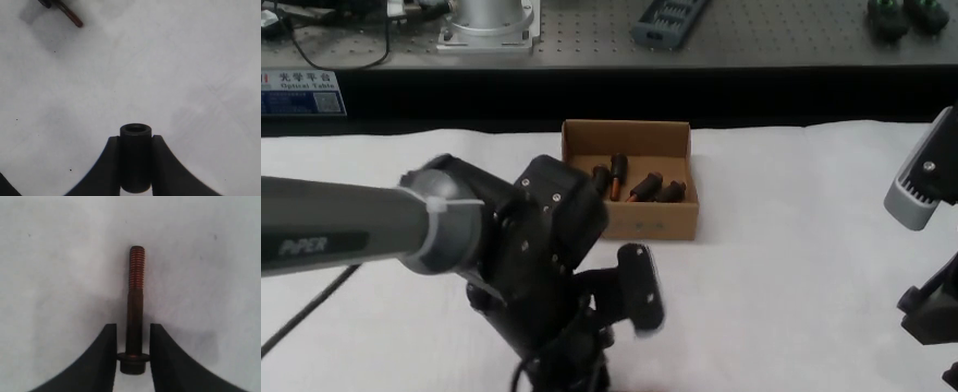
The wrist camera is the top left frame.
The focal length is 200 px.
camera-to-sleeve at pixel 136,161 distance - 4.1 in
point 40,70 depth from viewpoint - 11.2 in
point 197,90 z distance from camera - 12.3 in
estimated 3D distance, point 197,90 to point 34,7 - 10.6 in
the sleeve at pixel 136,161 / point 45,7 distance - 10.8 in
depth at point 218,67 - 12.5 in
